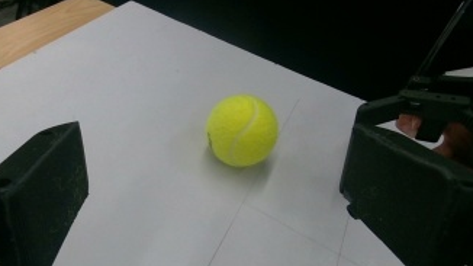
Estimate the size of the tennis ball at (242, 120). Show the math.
Physical size ≈ 6.3 cm
Endpoints: (242, 95), (242, 166)
Size in pixels = 166 - 95 = 71 px
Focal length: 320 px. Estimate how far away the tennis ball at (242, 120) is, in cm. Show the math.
Depth = focal length * physical size / size in pixels = 320 * 6.3 / 71 = 28.4 cm
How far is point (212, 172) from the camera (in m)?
0.304
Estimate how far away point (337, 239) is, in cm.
27.8
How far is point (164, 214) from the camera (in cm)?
26.5
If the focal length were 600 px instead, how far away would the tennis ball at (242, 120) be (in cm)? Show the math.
Depth = focal length * physical size / size in pixels = 600 * 6.3 / 71 = 53.2 cm
